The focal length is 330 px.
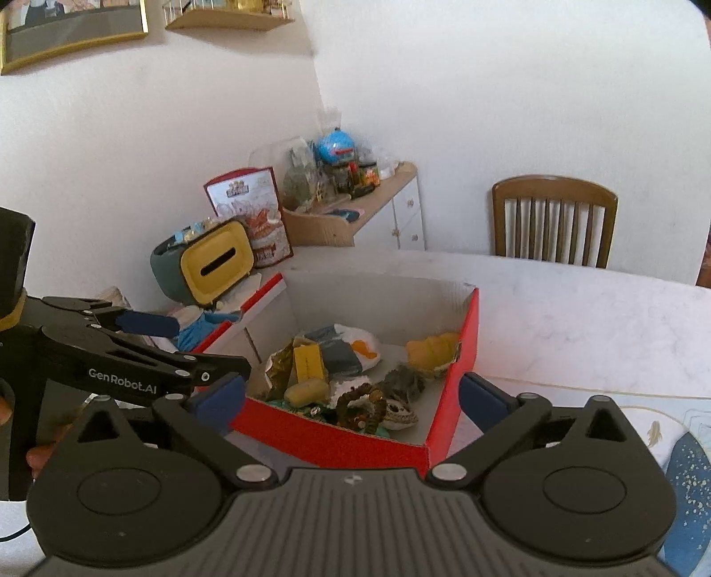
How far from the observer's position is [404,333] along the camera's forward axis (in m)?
0.434

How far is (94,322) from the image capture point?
0.513 feet

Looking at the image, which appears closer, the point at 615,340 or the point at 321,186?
the point at 615,340

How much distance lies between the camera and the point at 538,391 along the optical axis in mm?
335

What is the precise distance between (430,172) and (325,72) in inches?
23.37

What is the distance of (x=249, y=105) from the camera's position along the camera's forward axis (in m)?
0.872

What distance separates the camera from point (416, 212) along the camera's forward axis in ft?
3.949

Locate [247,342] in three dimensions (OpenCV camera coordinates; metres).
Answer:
(-0.138, 0.061, 0.423)

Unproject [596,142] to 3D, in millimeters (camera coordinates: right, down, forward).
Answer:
(841, -531, 821)

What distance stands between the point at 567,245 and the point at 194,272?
116.1 cm

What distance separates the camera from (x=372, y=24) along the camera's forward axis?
0.924 meters

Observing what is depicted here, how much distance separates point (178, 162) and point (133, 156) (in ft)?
0.428

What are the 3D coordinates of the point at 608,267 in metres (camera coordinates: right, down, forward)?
(1.006, -0.115, 1.020)

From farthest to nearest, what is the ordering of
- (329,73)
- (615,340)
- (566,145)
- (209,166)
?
(329,73), (566,145), (209,166), (615,340)

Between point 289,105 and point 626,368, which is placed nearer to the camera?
point 626,368

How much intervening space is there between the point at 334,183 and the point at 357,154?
178 mm

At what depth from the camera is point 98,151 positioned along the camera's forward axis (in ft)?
1.665

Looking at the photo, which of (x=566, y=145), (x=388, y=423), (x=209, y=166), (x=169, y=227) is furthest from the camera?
(x=566, y=145)

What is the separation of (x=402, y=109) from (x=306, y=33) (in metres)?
0.522

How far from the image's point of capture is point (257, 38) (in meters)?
0.821

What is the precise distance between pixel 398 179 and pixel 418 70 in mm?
430

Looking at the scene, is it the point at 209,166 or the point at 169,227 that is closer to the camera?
the point at 169,227

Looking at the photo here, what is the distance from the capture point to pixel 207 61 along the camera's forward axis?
69.1cm
